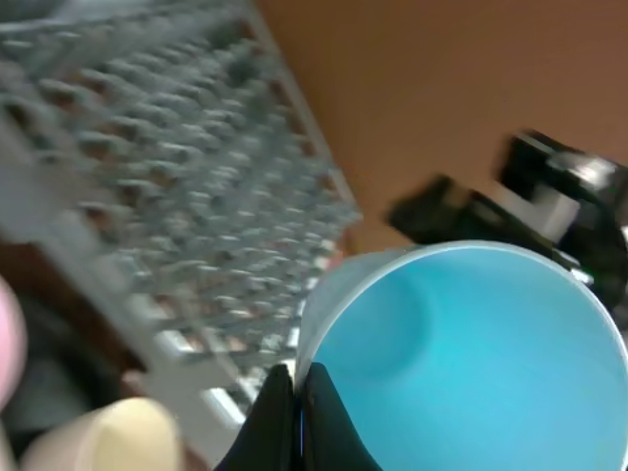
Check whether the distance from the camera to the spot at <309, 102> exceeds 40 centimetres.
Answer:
Yes.
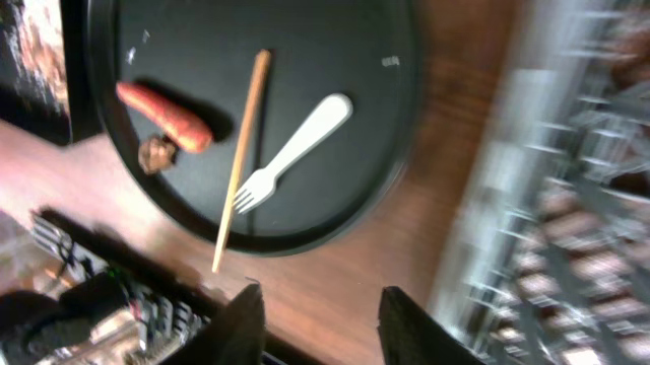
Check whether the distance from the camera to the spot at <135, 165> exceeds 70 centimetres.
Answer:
No.
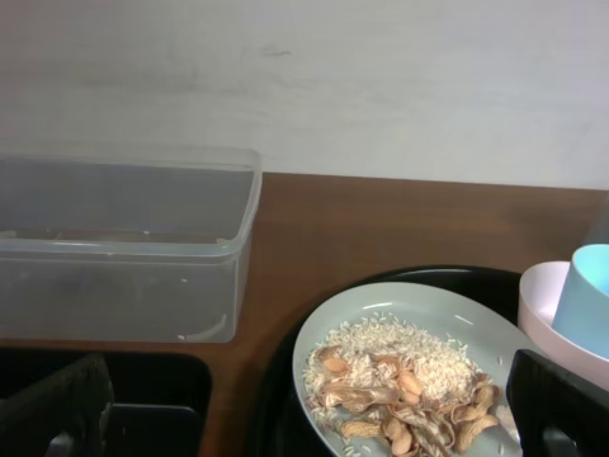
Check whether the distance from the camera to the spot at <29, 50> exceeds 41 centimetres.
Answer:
Yes.
